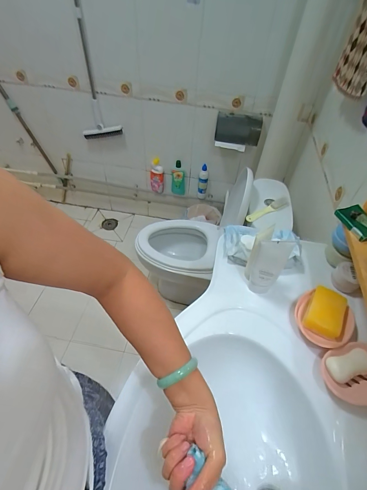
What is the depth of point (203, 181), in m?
1.702
